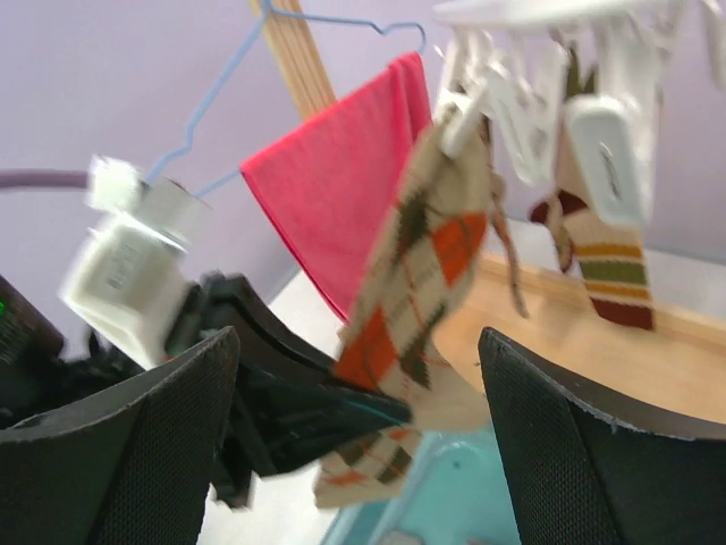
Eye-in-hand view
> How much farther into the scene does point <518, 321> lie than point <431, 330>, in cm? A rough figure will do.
41 cm, approximately.
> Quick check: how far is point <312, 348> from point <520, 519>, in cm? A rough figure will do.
Around 15 cm.
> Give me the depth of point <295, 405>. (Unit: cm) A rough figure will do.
Roughly 22 cm from the viewpoint.
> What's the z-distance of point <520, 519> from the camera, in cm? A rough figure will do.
The depth is 11 cm.
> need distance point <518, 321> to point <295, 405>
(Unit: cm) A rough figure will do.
Roughly 51 cm in a straight line.
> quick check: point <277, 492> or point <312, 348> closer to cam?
Point <312, 348>.
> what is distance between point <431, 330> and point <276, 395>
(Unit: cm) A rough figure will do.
Close to 9 cm.
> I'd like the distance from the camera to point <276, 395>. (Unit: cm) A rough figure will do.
Around 21 cm.
